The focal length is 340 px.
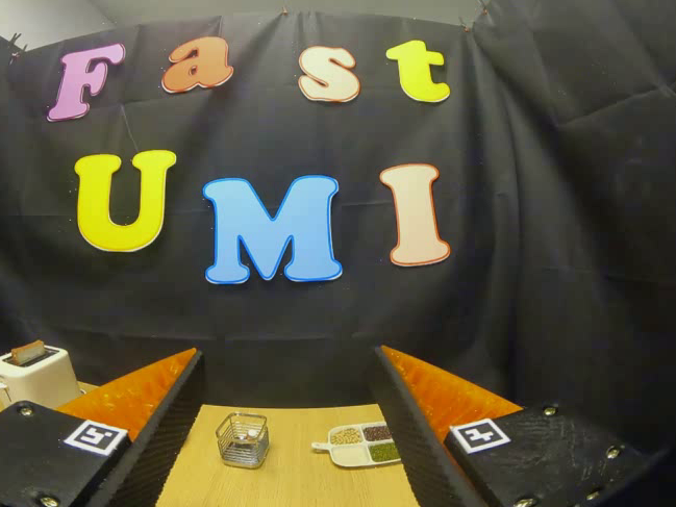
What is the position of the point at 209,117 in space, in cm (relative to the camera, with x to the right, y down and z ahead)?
(-34.0, -42.4, 81.0)

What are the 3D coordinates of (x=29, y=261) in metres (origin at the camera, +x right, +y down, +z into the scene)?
(-0.916, 0.061, 0.720)

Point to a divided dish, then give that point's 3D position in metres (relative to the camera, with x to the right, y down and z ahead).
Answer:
(364,445), at (0.067, 0.425, 0.562)

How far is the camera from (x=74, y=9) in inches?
47.56

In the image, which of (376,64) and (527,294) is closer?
(527,294)

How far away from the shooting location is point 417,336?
0.851 metres

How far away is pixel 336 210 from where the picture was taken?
2.758ft

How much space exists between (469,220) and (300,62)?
2.321ft

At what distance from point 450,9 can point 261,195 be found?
2219 millimetres

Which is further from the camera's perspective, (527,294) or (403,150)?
(403,150)

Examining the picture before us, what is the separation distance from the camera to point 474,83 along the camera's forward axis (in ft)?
2.950

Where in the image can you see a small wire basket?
[244,438]

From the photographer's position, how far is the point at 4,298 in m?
0.698

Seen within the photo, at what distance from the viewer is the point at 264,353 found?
809 millimetres

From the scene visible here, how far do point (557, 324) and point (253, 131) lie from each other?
0.921 metres

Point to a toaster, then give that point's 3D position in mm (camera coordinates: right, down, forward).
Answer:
(32, 373), at (-594, 311, 442)

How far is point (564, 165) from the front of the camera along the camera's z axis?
24.52 inches

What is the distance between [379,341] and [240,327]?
0.351 meters

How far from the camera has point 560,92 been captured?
1.870ft
